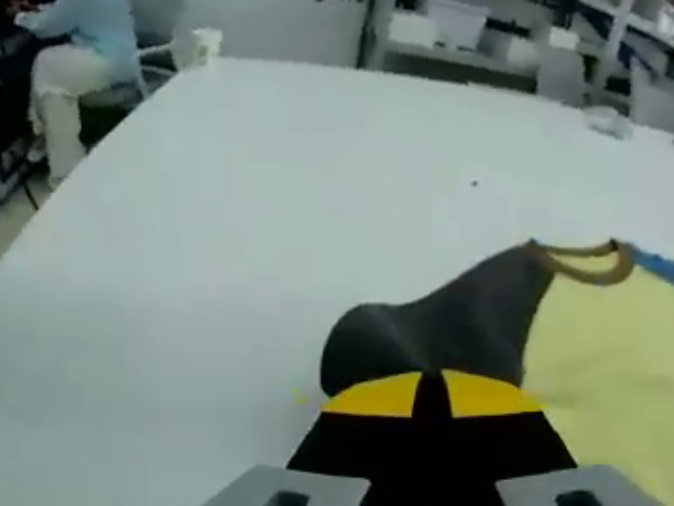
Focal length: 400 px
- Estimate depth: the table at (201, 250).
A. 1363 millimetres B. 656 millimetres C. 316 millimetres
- C. 316 millimetres
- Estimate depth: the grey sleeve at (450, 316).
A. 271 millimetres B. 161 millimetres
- A. 271 millimetres
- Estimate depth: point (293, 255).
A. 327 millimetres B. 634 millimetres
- A. 327 millimetres
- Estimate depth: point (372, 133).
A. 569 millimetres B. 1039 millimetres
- A. 569 millimetres
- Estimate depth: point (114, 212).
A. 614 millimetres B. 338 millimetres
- B. 338 millimetres
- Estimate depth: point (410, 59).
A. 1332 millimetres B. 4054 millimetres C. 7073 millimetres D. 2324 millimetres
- D. 2324 millimetres
